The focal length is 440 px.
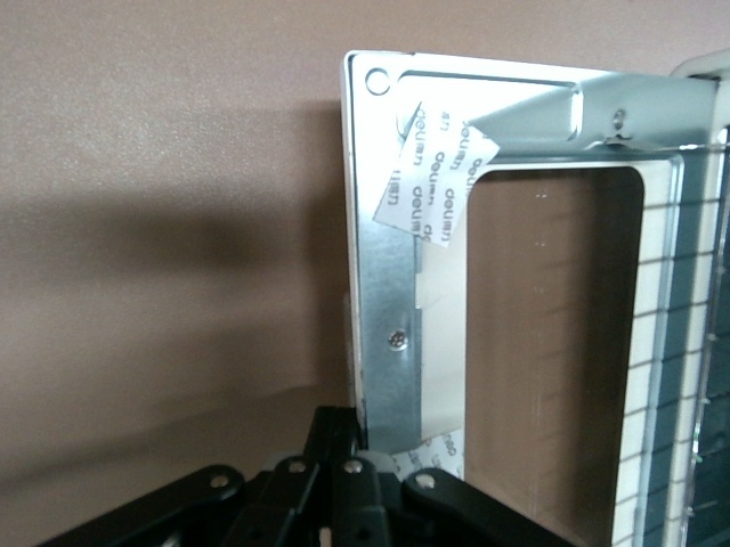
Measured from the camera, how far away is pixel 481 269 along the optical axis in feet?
0.67

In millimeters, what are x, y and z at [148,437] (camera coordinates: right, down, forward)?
(-81, 60, 160)

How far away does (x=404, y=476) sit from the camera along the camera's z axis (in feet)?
0.46

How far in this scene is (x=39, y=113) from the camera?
132 millimetres

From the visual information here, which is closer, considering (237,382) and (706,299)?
(237,382)

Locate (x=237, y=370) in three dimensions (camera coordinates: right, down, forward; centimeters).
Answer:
(-5.1, 3.7, 16.8)

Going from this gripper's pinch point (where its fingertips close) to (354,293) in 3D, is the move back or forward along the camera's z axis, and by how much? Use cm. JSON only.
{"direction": "back", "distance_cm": 2.6}

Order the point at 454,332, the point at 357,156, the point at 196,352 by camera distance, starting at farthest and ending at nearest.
1. the point at 196,352
2. the point at 454,332
3. the point at 357,156

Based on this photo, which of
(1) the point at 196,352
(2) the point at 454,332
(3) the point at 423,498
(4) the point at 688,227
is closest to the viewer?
(3) the point at 423,498

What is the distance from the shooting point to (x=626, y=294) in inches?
9.39

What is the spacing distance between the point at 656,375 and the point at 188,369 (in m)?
0.20

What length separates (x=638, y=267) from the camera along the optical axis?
183 mm

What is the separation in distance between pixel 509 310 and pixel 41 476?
198 millimetres

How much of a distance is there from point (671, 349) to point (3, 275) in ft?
0.84

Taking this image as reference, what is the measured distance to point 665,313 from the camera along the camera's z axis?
0.19 m

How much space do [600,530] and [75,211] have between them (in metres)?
0.32

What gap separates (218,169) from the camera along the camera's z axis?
6.06 inches

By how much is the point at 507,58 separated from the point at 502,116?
0.08m

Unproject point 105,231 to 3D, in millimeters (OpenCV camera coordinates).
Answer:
(-87, -14, 144)

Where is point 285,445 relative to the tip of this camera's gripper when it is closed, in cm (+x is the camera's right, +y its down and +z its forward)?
(-2.5, 1.7, 2.6)

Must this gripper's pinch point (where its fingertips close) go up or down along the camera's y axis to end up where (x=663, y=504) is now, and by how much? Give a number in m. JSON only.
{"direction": "down", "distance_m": 0.058}

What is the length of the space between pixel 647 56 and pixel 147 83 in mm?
232

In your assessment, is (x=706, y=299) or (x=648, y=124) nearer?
(x=648, y=124)

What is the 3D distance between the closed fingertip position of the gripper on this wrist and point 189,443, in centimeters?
6.1

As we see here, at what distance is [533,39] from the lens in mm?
193

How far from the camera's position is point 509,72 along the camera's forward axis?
0.13 m

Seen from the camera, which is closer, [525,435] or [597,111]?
[597,111]
